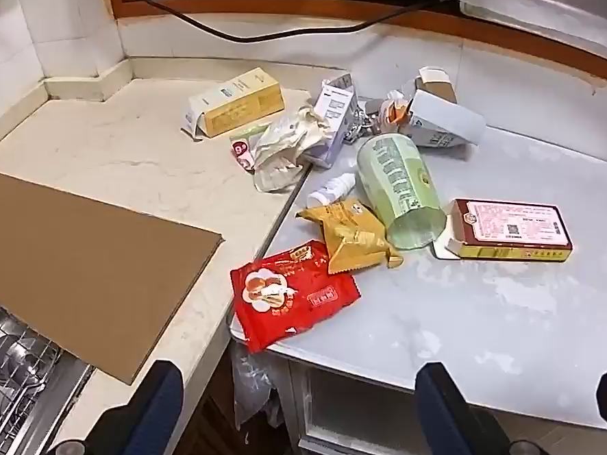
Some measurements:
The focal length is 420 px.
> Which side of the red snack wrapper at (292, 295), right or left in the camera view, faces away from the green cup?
left
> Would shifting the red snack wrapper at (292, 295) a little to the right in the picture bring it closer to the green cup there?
yes
